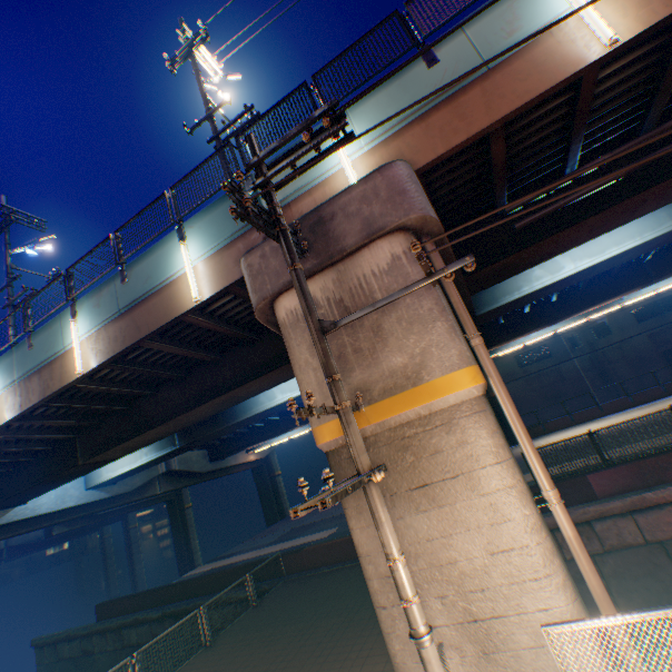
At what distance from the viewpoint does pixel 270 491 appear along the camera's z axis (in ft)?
135

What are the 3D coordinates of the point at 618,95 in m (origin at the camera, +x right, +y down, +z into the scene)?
(6.19, -5.29, 7.88)

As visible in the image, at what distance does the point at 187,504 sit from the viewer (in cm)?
4714

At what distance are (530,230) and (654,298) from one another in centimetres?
4096

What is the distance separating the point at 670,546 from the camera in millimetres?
11120

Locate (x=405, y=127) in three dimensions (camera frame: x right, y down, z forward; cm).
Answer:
(151, -454, 778)

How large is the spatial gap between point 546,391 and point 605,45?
41.7m

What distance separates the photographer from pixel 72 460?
16.0 m

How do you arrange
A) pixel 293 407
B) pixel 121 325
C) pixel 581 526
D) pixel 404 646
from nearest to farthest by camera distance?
pixel 293 407 < pixel 404 646 < pixel 121 325 < pixel 581 526

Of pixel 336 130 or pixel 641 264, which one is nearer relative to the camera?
pixel 336 130

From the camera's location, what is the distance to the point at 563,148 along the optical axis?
8.78 m

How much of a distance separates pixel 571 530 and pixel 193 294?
931 cm

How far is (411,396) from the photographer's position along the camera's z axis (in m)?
6.09

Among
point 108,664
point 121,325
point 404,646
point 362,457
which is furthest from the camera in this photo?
point 108,664

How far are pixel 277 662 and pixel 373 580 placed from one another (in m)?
5.74

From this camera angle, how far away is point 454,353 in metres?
5.96

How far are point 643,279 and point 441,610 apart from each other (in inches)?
987

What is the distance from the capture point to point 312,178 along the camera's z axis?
337 inches

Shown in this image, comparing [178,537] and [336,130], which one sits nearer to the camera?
[336,130]

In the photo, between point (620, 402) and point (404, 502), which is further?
point (620, 402)

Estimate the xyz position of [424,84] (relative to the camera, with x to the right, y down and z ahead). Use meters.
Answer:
(1.90, -5.42, 7.71)

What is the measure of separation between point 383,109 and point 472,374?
623 centimetres

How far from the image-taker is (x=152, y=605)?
19269 millimetres
